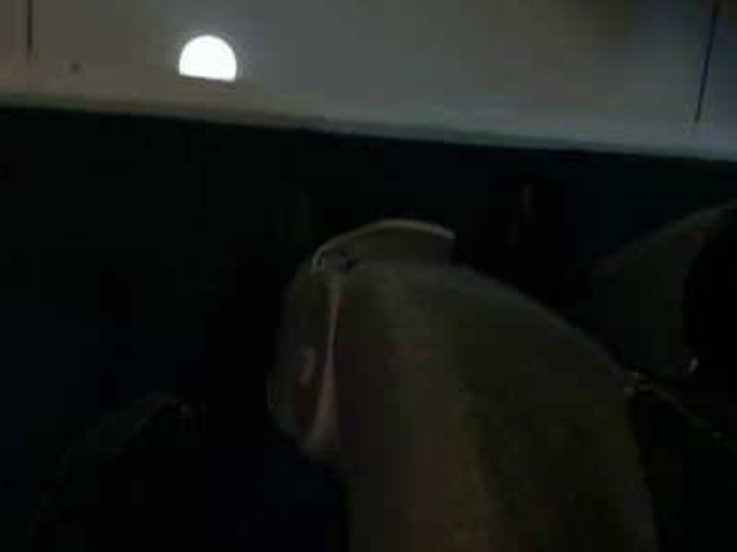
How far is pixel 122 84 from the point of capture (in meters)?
0.614

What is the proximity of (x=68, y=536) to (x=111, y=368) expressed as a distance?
22.79 inches

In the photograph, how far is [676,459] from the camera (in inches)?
3.93

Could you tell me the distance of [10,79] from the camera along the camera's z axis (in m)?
0.591

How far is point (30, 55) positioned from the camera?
0.594 meters

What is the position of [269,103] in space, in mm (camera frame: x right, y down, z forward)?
(-85, -147, 648)

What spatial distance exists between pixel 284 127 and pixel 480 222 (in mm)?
197

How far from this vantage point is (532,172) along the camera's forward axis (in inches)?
27.98

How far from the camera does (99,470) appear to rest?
0.082 metres

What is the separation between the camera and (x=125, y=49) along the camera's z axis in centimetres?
61.3

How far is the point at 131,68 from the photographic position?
0.615 meters

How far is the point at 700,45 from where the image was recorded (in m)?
0.778

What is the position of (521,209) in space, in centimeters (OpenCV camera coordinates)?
(13.6, -5.9, 68.9)

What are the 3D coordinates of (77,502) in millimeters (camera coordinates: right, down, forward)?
(-31, 24, 78)
